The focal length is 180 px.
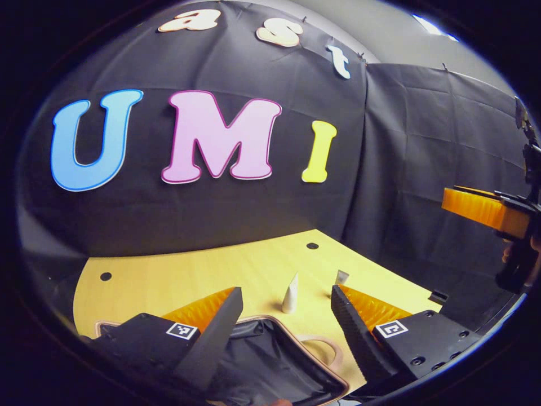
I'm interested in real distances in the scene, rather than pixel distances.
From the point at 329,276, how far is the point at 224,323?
1.837 ft

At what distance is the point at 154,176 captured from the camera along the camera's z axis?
1.391ft

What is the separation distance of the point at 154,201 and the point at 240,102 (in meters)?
0.412

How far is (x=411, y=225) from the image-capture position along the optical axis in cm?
73.8

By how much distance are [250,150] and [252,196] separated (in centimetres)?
17.7

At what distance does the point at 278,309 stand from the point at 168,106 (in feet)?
2.223

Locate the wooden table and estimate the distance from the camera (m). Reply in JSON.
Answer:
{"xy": [178, 276], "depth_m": 0.454}

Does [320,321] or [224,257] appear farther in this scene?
[224,257]

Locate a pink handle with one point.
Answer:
(322, 347)

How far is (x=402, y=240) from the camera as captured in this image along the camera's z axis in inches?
30.78

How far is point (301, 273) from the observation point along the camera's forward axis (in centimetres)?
56.4

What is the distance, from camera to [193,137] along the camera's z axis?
434mm

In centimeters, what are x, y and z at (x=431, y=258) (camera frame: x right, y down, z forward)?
(95.8, 37.9, 70.9)

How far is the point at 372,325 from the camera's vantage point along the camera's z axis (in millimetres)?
61

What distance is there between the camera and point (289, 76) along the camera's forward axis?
48.4cm

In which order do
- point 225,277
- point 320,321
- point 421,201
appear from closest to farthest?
point 320,321 < point 225,277 < point 421,201

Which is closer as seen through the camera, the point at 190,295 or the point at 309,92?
the point at 190,295

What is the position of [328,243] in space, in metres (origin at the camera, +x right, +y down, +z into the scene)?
(0.273, 0.216, 0.797)

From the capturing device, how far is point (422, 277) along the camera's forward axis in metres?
0.723

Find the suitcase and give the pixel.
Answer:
(274, 361)
